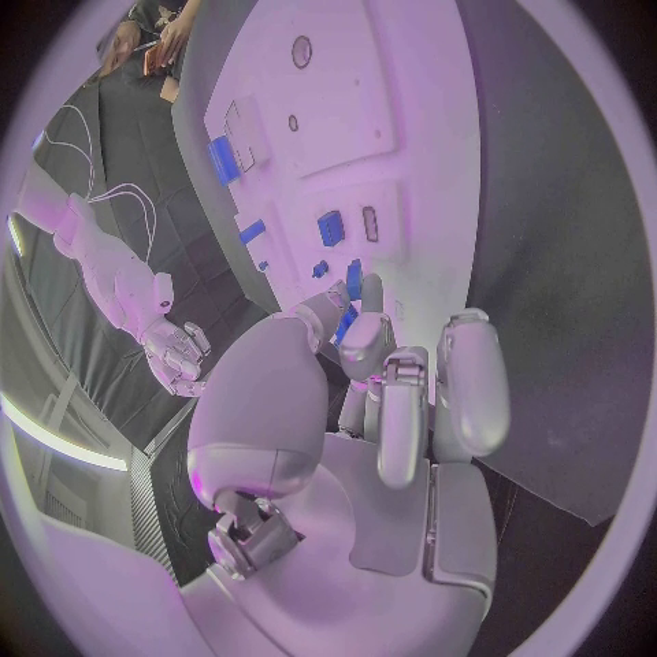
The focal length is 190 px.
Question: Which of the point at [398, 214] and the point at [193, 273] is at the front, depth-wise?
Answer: The point at [398, 214]

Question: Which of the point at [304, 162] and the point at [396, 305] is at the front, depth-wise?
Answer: The point at [304, 162]

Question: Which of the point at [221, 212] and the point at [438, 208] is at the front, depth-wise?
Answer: The point at [438, 208]

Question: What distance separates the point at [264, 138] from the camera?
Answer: 15.6cm

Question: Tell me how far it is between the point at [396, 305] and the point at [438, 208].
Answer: 8.9cm

